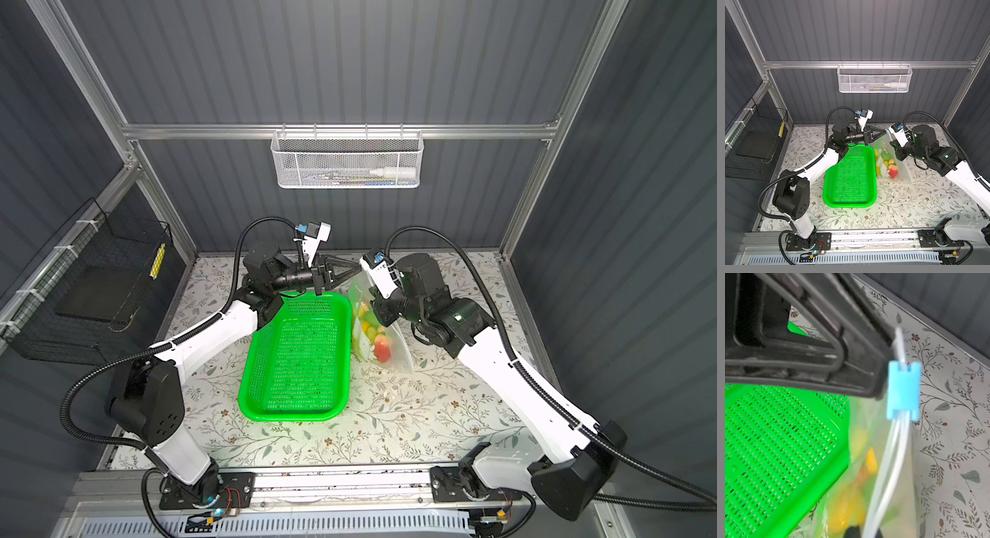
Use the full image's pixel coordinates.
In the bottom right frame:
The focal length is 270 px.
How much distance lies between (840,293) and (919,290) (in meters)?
0.569

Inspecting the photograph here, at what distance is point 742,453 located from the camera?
42.0cm

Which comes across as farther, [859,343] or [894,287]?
[894,287]

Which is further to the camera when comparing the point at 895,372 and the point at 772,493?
the point at 772,493

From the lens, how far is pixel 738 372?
0.320 ft

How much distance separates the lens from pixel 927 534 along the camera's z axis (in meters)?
0.396

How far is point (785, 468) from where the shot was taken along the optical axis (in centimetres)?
41.7

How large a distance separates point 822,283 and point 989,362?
21.69 inches

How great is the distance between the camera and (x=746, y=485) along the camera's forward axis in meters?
0.402

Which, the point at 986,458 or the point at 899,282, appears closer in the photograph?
the point at 986,458

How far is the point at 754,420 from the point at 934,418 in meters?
0.301

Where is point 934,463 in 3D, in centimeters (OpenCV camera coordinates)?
(12.3, 8.6, 44.3)

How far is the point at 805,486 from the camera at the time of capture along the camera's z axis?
15.89 inches

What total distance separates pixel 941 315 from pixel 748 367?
572mm

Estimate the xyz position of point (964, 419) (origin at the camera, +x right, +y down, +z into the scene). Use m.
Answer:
(0.189, 0.021, 0.485)

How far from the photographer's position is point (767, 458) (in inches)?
16.53

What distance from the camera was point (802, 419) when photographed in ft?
1.486
